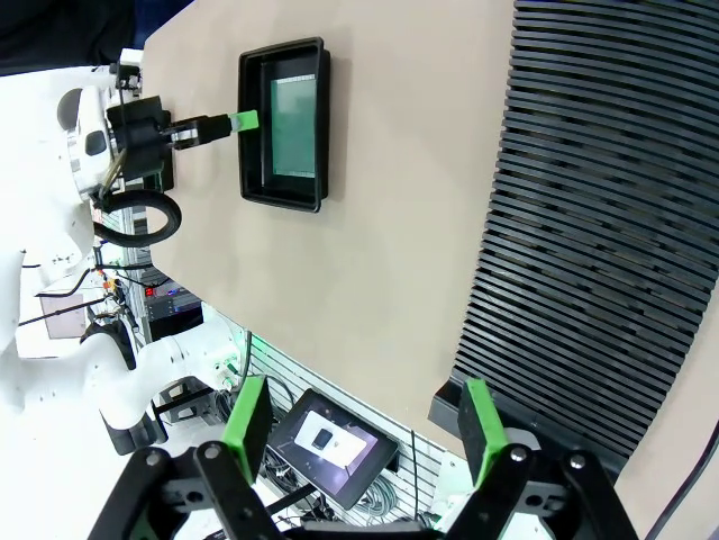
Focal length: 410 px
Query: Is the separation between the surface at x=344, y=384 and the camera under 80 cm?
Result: Yep
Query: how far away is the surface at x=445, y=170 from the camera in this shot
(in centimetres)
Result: Estimated at 34 cm.
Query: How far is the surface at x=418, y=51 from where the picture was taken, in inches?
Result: I'd say 13 in.
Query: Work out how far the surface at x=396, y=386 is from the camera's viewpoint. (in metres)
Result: Roughly 0.44 m from the viewpoint.
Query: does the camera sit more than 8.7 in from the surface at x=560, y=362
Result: Yep
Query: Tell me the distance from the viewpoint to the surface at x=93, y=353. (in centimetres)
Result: I'd say 76 cm.
